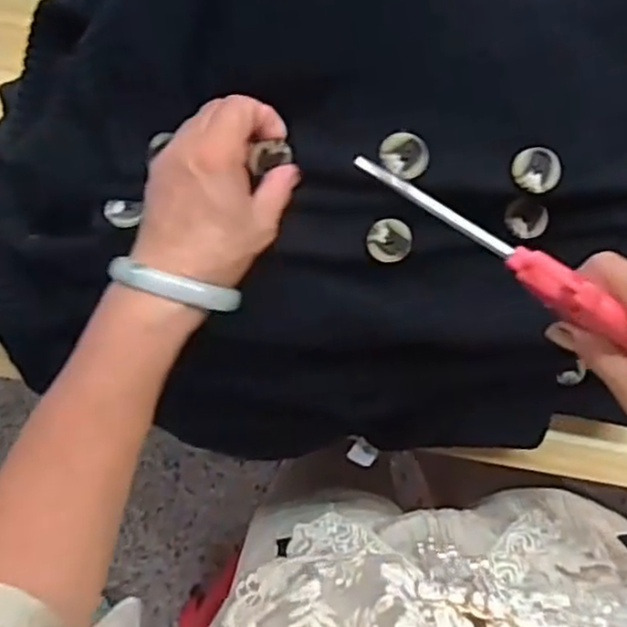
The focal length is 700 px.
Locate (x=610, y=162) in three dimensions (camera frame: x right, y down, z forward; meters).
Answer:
(0.180, -0.093, 0.412)

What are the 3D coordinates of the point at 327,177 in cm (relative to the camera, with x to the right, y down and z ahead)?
(0.9, -8.8, 43.1)

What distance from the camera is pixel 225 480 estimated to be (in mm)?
1333

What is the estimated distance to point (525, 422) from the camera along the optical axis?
563 millimetres

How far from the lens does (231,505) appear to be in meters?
1.331

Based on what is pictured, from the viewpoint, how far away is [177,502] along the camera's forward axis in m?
1.347

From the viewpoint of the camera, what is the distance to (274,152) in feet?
1.370

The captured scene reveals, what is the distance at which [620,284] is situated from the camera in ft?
1.102

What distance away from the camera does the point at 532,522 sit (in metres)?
0.467

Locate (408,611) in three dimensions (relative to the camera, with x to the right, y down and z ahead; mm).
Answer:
(38, 116, 306)

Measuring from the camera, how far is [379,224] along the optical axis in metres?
0.425

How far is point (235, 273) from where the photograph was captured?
38.6 centimetres
